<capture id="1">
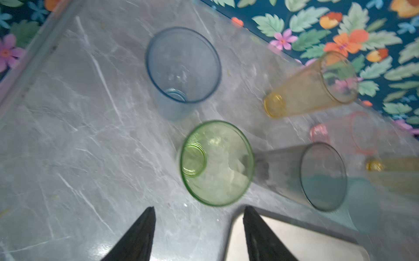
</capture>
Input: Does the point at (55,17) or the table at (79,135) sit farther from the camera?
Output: the point at (55,17)
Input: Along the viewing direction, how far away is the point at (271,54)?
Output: approx. 39 centimetres
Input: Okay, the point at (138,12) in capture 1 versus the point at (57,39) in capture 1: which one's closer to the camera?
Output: the point at (57,39) in capture 1
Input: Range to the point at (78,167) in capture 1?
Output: approx. 24 centimetres
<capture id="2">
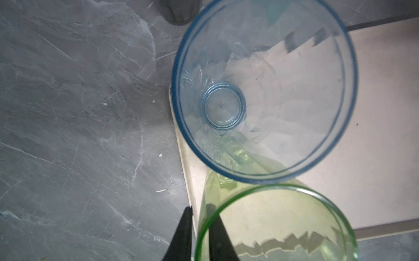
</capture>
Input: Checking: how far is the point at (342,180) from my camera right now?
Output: approx. 22 centimetres
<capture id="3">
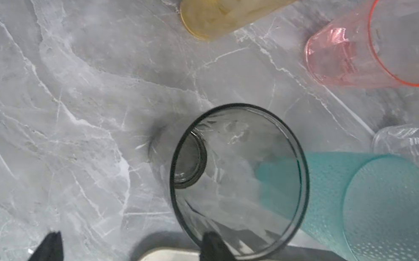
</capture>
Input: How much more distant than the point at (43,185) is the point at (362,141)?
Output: approx. 13 centimetres
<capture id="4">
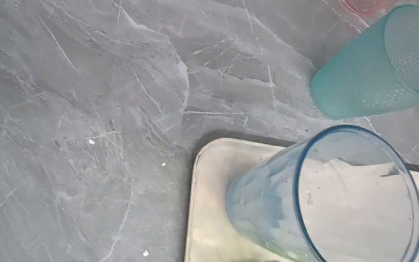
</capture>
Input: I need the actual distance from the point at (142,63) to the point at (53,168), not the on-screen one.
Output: approx. 13 centimetres
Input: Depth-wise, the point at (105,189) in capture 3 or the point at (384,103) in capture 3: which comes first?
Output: the point at (105,189) in capture 3
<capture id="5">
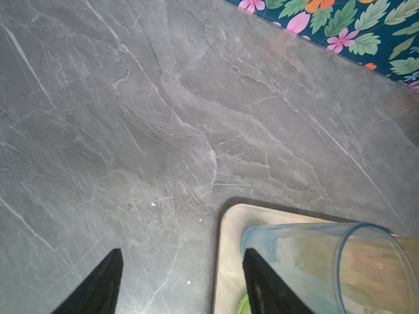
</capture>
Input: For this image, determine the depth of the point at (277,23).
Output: approx. 45 centimetres
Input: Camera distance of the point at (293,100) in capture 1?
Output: approx. 28 centimetres
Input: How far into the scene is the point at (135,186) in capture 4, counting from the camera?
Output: approx. 31 centimetres
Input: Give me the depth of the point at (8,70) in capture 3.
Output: approx. 24 centimetres
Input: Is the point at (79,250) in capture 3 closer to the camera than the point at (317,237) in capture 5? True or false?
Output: false
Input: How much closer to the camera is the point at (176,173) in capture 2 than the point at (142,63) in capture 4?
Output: 11 centimetres
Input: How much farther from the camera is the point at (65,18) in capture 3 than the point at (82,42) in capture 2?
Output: 6 centimetres
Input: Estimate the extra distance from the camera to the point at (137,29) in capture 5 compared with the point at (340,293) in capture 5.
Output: approx. 16 centimetres
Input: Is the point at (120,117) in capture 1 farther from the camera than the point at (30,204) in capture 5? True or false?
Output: true
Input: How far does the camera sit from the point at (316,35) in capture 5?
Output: approx. 48 centimetres
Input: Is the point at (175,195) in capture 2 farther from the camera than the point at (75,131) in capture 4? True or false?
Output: false
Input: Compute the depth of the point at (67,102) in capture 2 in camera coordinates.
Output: approx. 21 centimetres
